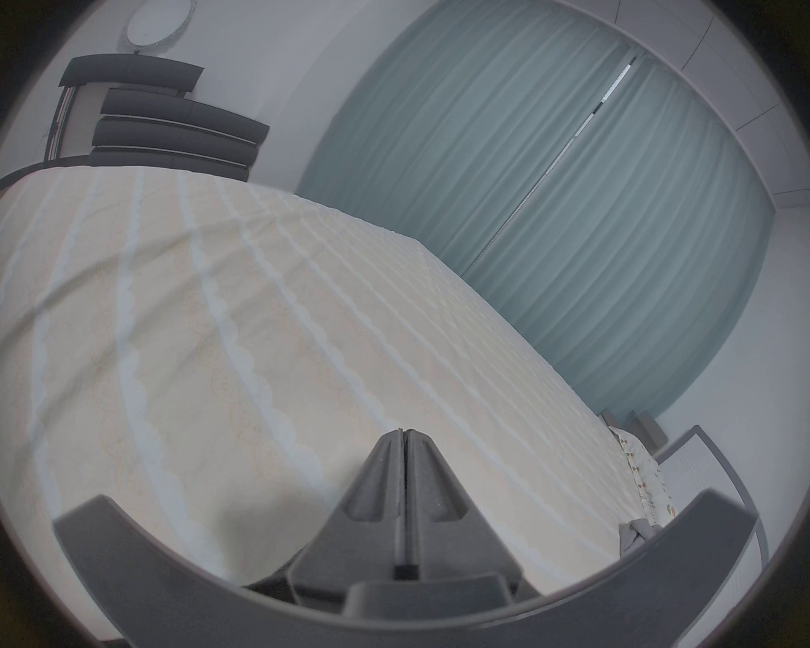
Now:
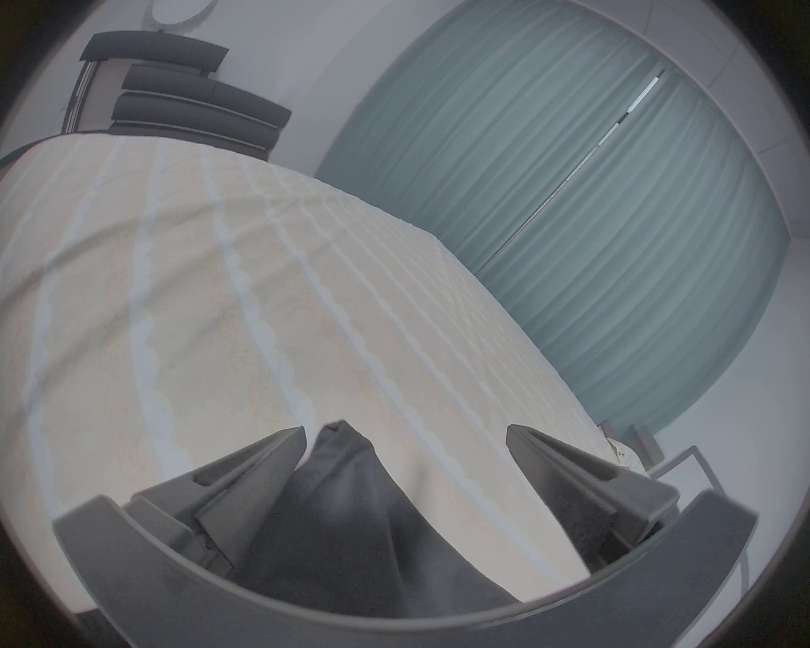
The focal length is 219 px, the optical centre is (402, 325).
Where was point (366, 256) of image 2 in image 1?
[345, 269]
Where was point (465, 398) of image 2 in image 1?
[450, 403]
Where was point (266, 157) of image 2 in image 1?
[246, 175]
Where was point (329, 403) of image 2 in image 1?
[308, 422]
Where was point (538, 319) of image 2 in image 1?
[530, 315]
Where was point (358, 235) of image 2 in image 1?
[337, 248]
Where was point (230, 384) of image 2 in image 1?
[212, 410]
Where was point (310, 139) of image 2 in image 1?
[290, 152]
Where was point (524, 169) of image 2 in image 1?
[503, 167]
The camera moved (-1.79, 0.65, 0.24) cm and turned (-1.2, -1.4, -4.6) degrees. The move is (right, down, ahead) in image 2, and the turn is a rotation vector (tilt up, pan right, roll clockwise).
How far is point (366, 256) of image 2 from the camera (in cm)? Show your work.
Match in image 1: (345, 269)
Lens distortion: small
Without the rotation = (345, 269) rotated by (1.2, 1.4, 4.6) degrees = (355, 260)
Parallax in x = 355 - 366 = -11 px
Pixels from centre = 355 - 402 = -47 px
Depth = (focal length * move right - pixels from centre * move ahead) / parallax = (219 * (-1.79) - (-47) * 0.24) / (-11) = (-392.01 - (-11.28)) / (-11) = -380.73 / (-11) = 34.6 cm
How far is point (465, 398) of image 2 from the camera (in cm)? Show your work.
Match in image 1: (450, 403)
Lens distortion: small
Without the rotation = (450, 403) rotated by (1.2, 1.4, 4.6) degrees = (449, 402)
Parallax in x = 449 - 465 = -16 px
Pixels from centre = 449 - 402 = 47 px
Depth = (focal length * move right - pixels from centre * move ahead) / parallax = (219 * (-1.79) - 47 * 0.24) / (-16) = (-392.01 - 11.28) / (-16) = -403.29 / (-16) = 25.2 cm
